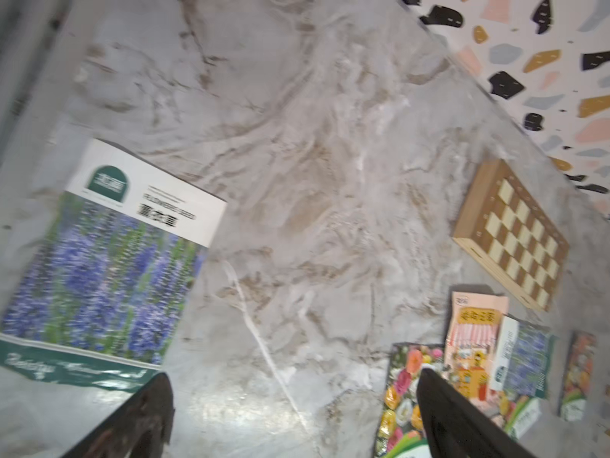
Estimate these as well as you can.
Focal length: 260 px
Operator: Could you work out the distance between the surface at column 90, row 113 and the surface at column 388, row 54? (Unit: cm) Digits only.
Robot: 31.5
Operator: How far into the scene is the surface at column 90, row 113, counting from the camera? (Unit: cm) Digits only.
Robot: 19.8
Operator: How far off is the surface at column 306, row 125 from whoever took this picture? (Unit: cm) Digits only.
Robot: 27.6
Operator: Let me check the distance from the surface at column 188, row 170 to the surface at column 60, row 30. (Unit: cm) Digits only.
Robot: 12.8
